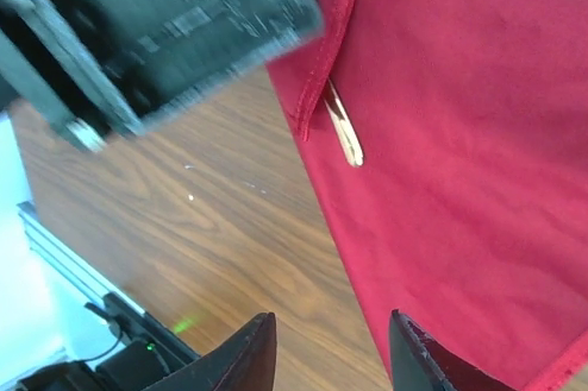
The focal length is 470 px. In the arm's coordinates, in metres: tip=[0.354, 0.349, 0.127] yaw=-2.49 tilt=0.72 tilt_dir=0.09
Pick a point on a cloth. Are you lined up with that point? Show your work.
Cloth: at (523, 207)
Going straight down, the gripper lands at: (470, 209)
Offset right in the picture ≈ 0.023 m
Offset up in the picture ≈ 0.007 m
Picture right, in the arm's axes = (cos(yaw), sin(yaw)) = (cos(-2.49), sin(-2.49)) = (-0.795, -0.606)
Picture up, in the arm's axes = (-sin(yaw), cos(yaw)) = (0.606, -0.795)
Move = offset right × picture right + offset up × picture up = 0.023 × (-0.795, -0.606) + 0.007 × (0.606, -0.795) = (-0.014, -0.020) m
Goal = tip + move = (0.354, 0.349) + (-0.014, -0.020) = (0.340, 0.329) m
Distance to move = √((-0.014)² + (-0.020)²) = 0.024 m
Lined up (within 0.02 m)? 0.024 ≥ 0.02, so no
